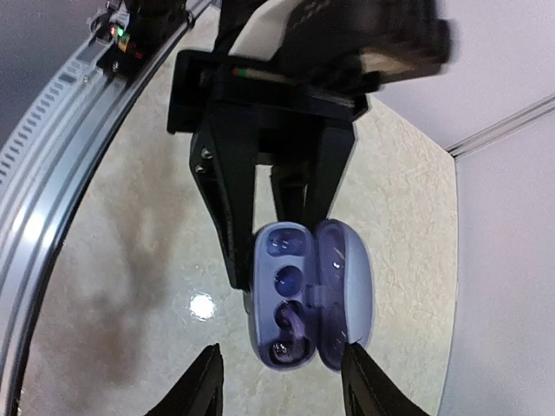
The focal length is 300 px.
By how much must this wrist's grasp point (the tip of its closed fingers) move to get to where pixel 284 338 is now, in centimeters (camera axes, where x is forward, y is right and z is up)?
(1.7, 0.1, 0.0)

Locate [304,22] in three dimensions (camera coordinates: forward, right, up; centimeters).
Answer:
(7.4, 0.7, 5.3)

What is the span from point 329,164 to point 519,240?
59.4cm

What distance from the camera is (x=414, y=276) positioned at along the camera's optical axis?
504 mm

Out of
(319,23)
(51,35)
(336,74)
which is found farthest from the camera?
(51,35)

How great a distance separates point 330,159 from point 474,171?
28.19 inches

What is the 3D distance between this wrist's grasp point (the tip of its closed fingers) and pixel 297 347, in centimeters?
2.0

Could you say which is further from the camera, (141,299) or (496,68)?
(496,68)

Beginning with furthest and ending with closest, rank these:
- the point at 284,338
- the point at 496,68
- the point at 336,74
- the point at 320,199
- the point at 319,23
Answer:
the point at 496,68 → the point at 320,199 → the point at 284,338 → the point at 336,74 → the point at 319,23

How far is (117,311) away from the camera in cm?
28.5

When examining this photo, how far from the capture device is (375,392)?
0.202 ft

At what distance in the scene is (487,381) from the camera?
0.404 meters

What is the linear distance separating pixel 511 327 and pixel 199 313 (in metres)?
0.561

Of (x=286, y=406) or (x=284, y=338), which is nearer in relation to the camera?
(x=284, y=338)

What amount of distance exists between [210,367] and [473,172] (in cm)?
79.6

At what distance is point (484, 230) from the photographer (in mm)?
569

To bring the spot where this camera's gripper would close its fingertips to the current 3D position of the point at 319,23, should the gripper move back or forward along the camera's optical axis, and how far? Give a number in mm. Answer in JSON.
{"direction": "back", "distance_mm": 26}

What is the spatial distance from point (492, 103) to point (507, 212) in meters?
0.265

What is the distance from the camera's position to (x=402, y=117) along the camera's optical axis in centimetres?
63.3

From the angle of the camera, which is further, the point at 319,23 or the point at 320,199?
the point at 320,199

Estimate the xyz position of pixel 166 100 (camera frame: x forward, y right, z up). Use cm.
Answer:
(38.3, -16.1, 15.2)

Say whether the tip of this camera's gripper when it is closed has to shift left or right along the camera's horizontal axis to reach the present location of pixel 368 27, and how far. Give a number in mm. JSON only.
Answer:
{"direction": "right", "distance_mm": 19}

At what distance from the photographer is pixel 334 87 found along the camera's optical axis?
0.101m

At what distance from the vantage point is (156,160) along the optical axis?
0.355m

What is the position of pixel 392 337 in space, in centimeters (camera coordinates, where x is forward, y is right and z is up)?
(44.3, 19.2, -22.1)

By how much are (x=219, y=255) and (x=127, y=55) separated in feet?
1.064

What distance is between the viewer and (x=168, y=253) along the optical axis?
13.06 inches
